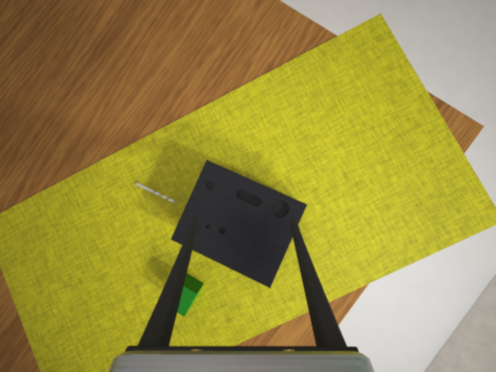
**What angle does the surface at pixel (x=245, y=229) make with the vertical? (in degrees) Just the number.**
90

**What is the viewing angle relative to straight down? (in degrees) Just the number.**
5

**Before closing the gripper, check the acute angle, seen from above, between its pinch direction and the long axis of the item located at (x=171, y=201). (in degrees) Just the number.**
24

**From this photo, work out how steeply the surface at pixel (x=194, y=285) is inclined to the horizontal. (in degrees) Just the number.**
90

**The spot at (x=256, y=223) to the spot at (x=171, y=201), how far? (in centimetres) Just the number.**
12.3

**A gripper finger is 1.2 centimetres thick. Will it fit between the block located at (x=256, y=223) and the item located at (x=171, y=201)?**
yes

